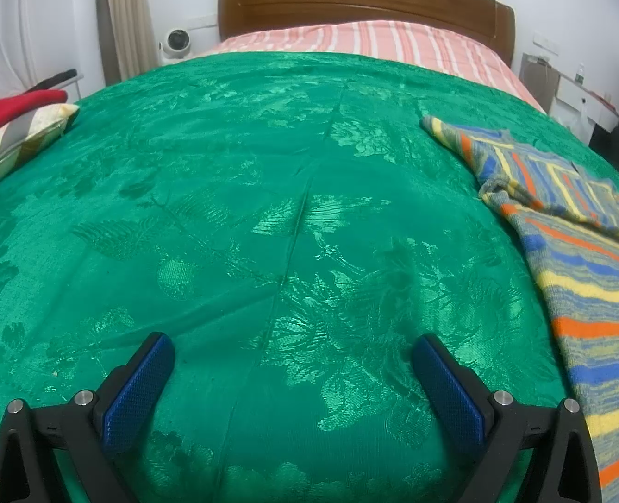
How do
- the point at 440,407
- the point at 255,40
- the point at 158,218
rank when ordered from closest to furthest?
the point at 440,407 → the point at 158,218 → the point at 255,40

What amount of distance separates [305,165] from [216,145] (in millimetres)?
79

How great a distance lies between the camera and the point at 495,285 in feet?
0.375

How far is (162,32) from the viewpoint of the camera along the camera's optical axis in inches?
55.56

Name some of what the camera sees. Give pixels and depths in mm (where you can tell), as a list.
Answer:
- small striped knit sweater [591, 282]
- green bedspread [248, 227]: 135 mm
- wooden headboard [365, 4]

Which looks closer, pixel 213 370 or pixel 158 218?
pixel 213 370

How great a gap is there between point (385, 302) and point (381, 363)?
0.085ft

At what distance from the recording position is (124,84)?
1.665 feet

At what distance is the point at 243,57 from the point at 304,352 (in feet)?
2.820

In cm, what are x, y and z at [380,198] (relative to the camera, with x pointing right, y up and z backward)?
(4.1, 3.1, -15.9)

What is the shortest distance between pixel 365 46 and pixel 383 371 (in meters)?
1.385

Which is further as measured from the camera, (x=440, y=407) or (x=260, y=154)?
(x=260, y=154)

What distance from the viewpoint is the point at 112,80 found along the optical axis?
4.569 feet

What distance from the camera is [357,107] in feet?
0.974

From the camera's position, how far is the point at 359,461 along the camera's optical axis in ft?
0.215

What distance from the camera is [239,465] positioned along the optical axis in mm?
63

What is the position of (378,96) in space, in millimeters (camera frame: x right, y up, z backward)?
(101, 218, -352)

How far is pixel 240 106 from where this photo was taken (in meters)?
0.282
